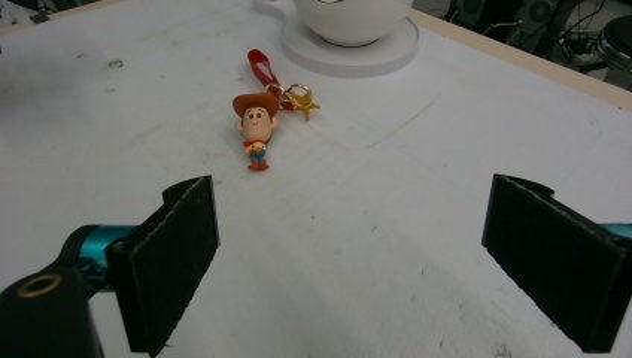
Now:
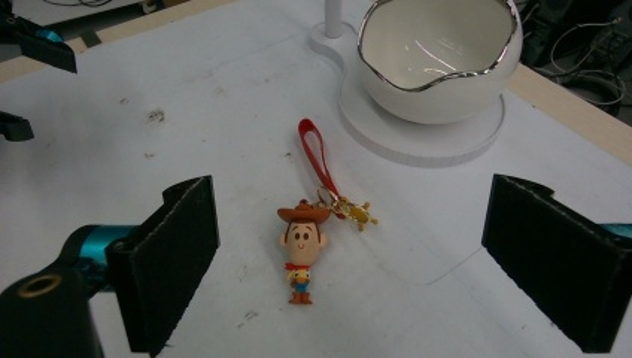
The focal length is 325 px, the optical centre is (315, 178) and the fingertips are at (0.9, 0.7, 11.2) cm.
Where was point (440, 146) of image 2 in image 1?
[369, 59]
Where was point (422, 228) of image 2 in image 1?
[359, 114]
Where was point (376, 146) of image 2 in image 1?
[316, 65]
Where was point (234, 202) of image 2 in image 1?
[194, 113]
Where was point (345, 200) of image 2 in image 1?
[290, 92]
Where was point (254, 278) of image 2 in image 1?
[215, 160]
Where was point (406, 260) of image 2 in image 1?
[347, 134]
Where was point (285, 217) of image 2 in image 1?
[239, 107]
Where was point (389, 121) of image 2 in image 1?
[327, 48]
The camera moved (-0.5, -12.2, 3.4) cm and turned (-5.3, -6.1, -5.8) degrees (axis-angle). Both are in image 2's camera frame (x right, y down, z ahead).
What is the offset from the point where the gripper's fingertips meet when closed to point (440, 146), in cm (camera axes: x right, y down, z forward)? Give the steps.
In image 1: (369, 59)
Lens distortion: small
Without the rotation = (369, 59) rotated by (5.3, 6.1, 5.8) degrees = (422, 28)
Disparity in y = 28 - 146 = -118 px
Pixels from centre = 28 - 178 = -150 px
Depth = (focal length × move down - pixels from centre × move ahead) / disparity = (325 × (-12.2) - (-150) × 3.4) / (-118) = (-3965 - (-510)) / (-118) = -3455 / (-118) = 29.3 cm
Right of the camera = (x - centre x) × depth / focal length = (440 - 315) × 29.3 / 325 = 11.3 cm
Down from the camera = (y - centre y) × depth / focal length = (146 - 178) × 29.3 / 325 = -2.9 cm
From the fingertips = (right, down, depth) - fingertips = (11.3, -2.9, 29.3) - (0.9, 0.7, 11.2) = (10.4, -3.6, 18.1) cm
Between the fingers? no
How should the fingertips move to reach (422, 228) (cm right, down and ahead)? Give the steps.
In image 1: (359, 114)
Lens distortion: small
Without the rotation = (359, 114) rotated by (5.3, 6.1, 5.8) degrees = (404, 87)
Disparity in y = 87 - 228 = -141 px
Pixels from centre = 87 - 178 = -91 px
Depth = (focal length × move down - pixels from centre × move ahead) / disparity = (325 × (-12.2) - (-91) × 3.4) / (-141) = (-3965 - (-309.4)) / (-141) = -3655.6 / (-141) = 25.9 cm
Right of the camera = (x - centre x) × depth / focal length = (422 - 315) × 25.9 / 325 = 8.5 cm
Down from the camera = (y - centre y) × depth / focal length = (228 - 178) × 25.9 / 325 = 4.0 cm
From the fingertips = (right, down, depth) - fingertips = (8.5, 4.0, 25.9) - (0.9, 0.7, 11.2) = (7.6, 3.3, 14.7) cm
Between the fingers? no
